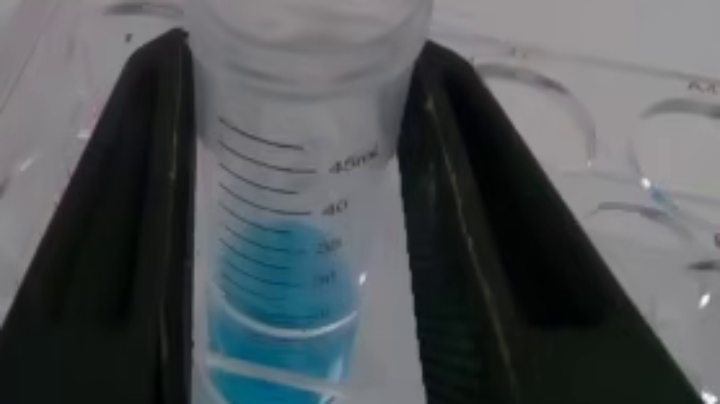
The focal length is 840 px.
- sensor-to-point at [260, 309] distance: 5.5 inches
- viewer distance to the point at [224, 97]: 4.3 inches
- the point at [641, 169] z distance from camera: 9.9 inches
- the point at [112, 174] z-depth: 3.7 inches
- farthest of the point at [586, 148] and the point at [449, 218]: the point at [586, 148]
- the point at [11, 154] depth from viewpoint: 8.7 inches
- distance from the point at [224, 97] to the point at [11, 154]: 5.4 inches
